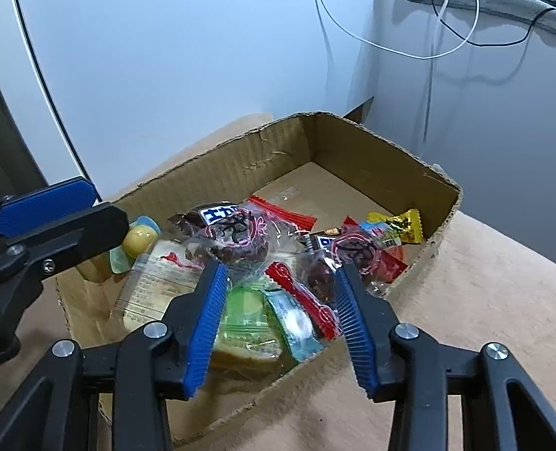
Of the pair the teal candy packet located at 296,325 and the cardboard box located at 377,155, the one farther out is the cardboard box.
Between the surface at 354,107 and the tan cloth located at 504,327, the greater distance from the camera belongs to the surface at 354,107.
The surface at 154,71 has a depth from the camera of 11.1 in.
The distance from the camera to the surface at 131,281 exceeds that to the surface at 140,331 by 4.4 in.
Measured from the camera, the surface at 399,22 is 20.1 in away.
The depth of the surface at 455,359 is 2.7 in.
